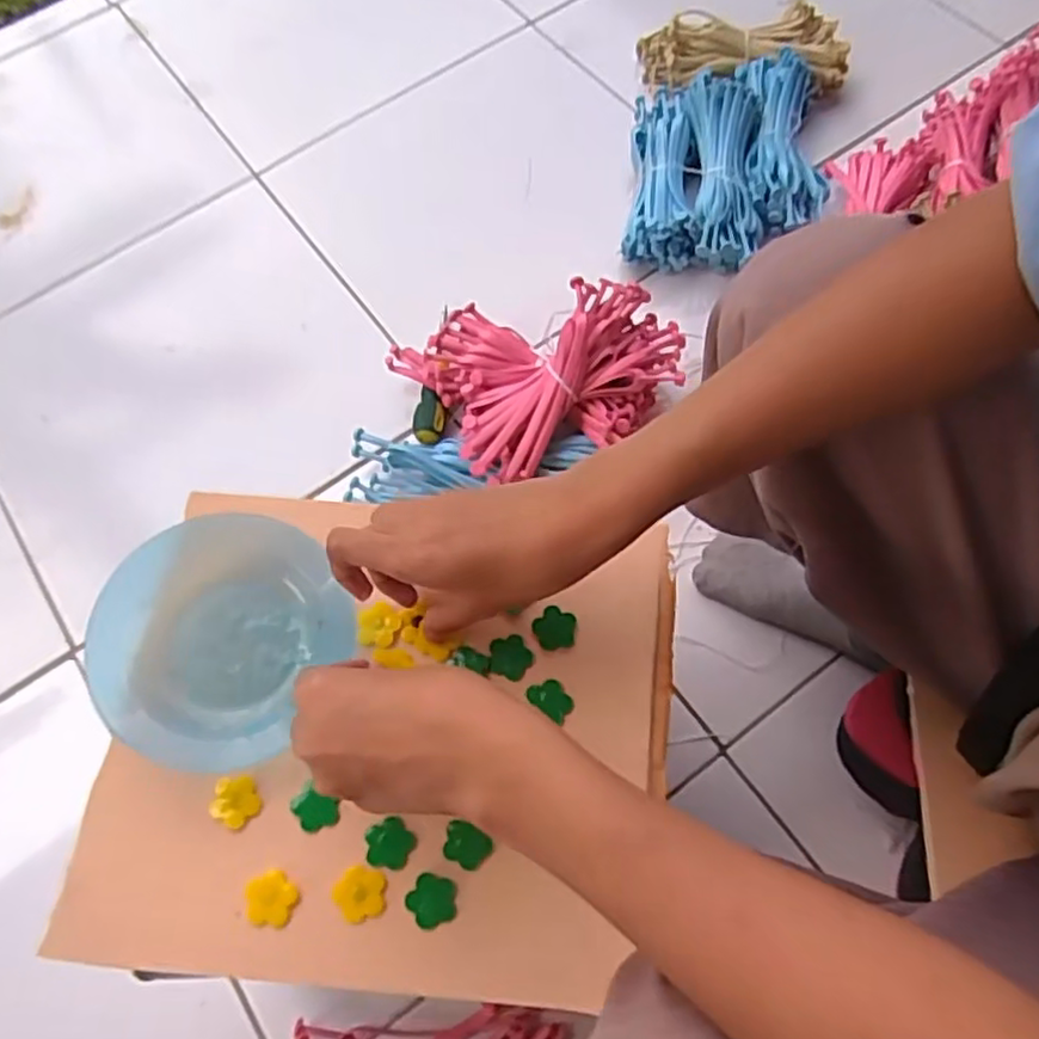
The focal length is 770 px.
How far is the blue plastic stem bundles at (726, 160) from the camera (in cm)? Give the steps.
Opposite edges: (735, 67), (735, 271)
True size ≈ 21.1 cm
Size in the image = 271 - 67 = 204 px
Depth = focal length * true size / size in the image = 770 * 21.1 / 204 = 79.6 cm
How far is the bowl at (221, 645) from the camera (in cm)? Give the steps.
Opposite edges: (85, 643), (358, 643)
True size ≈ 14.0 cm
Size in the image = 358 - 85 = 273 px
Depth = focal length * true size / size in the image = 770 * 14.0 / 273 = 39.5 cm
